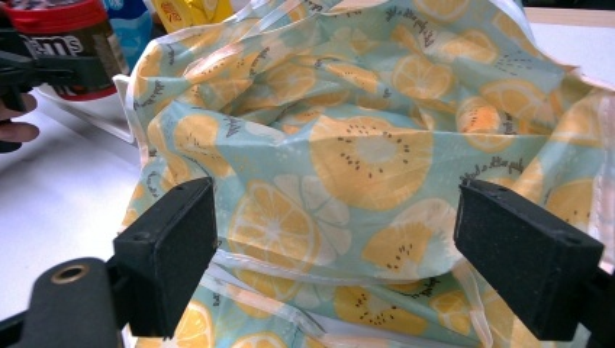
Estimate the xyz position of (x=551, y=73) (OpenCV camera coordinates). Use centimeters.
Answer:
(10.3, -4.2, 13.2)

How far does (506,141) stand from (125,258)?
136 millimetres

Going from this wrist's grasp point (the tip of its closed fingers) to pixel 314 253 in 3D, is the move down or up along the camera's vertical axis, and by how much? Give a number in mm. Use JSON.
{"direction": "down", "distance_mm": 25}

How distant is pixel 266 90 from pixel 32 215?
0.756 ft

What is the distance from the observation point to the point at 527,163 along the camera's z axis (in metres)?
0.13

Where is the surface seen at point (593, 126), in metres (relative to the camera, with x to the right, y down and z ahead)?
(0.106, -0.017, 0.116)

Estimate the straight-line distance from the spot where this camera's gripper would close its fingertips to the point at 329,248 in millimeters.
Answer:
24

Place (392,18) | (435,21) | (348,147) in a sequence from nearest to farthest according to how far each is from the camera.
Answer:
(348,147) < (435,21) < (392,18)

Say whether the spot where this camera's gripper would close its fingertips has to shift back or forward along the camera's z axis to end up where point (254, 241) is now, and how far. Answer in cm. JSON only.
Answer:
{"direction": "forward", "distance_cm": 2.5}

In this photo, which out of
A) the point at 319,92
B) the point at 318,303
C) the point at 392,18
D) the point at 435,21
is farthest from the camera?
the point at 319,92

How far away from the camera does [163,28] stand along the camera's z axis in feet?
1.21

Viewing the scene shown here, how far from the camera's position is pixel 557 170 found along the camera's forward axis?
11.7cm

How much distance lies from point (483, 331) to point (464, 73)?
132 millimetres

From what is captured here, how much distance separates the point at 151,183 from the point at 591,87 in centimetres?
26.9

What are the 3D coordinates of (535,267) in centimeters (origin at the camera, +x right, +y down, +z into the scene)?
(4.9, 2.0, 6.7)

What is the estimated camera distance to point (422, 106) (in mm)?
234

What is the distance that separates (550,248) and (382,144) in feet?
0.20

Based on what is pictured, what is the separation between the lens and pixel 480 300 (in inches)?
5.12

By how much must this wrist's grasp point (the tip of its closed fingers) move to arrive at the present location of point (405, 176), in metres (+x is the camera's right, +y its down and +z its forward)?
(0.027, -0.006, 0.003)

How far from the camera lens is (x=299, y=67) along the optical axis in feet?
0.88

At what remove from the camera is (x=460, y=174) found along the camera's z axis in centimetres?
12.2

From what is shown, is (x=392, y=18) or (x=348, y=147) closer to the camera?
(x=348, y=147)

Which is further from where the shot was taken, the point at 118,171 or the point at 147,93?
the point at 118,171

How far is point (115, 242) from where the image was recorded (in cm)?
6.3

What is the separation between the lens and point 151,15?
0.35 metres

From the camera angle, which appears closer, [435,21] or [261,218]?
[261,218]

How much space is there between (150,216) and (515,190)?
0.12 meters
